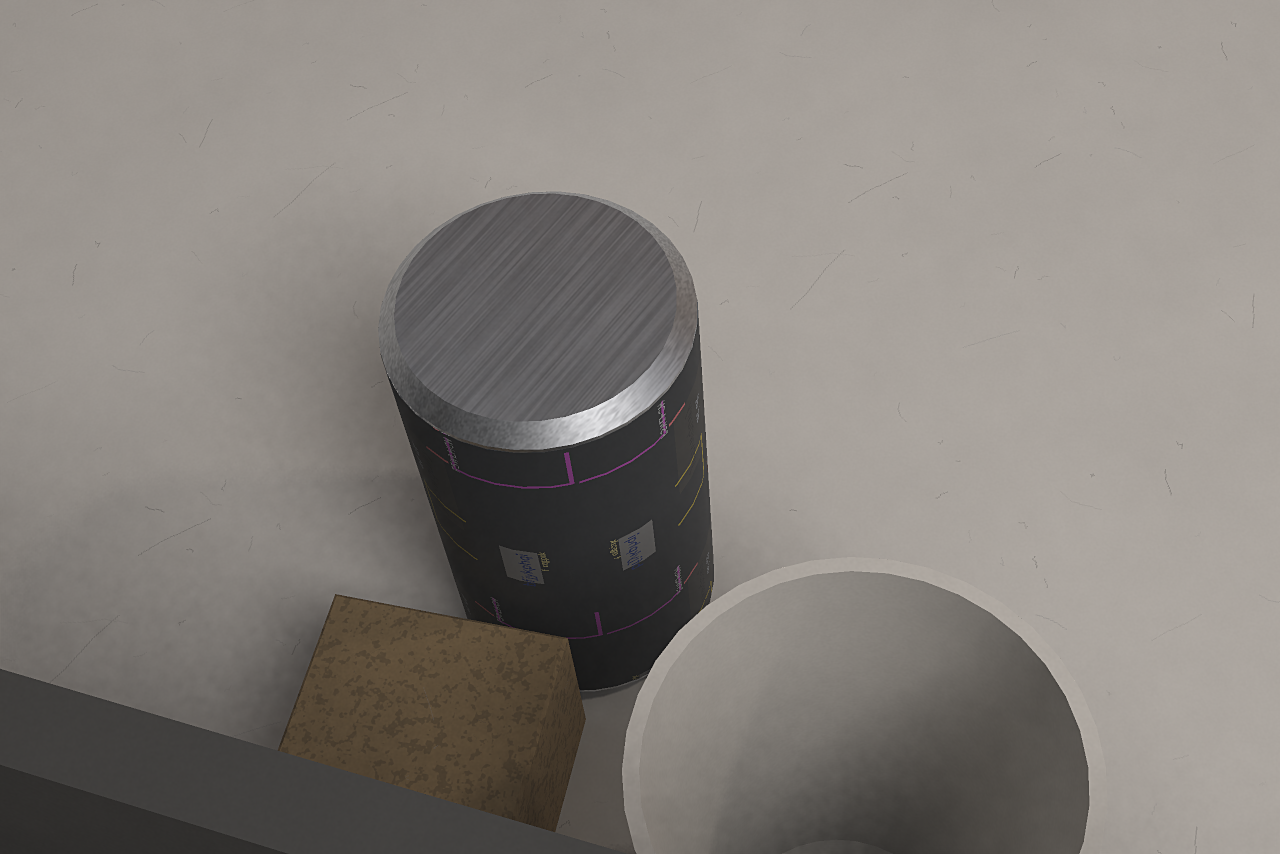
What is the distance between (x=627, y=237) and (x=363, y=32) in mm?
246

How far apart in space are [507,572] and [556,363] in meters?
0.06

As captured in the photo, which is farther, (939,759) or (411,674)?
(411,674)

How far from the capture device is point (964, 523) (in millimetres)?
458

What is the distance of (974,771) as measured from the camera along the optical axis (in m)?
0.36

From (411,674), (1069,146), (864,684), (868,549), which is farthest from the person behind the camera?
(1069,146)

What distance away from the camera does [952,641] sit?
1.089 ft

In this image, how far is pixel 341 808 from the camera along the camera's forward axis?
194 mm

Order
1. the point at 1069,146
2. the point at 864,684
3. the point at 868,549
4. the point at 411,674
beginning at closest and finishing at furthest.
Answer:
the point at 864,684, the point at 411,674, the point at 868,549, the point at 1069,146

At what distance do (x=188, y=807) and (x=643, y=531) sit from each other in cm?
19.2

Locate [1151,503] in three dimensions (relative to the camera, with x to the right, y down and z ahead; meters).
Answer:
(0.135, 0.020, 0.458)

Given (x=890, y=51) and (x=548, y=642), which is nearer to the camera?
(x=548, y=642)

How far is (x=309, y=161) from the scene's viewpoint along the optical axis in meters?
0.54

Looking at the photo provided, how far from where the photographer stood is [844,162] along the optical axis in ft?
1.74

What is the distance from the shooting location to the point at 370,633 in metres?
0.40

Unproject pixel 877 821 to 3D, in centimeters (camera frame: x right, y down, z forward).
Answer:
(5.5, 9.1, 39.9)

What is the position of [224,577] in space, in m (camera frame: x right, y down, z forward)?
(-0.111, 0.040, 0.464)

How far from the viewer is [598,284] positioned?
355 mm

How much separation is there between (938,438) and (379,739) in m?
0.18

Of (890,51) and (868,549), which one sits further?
(890,51)

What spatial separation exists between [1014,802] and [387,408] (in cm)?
22.2

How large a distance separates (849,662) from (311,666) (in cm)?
12.6

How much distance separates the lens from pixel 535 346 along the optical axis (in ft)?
1.14
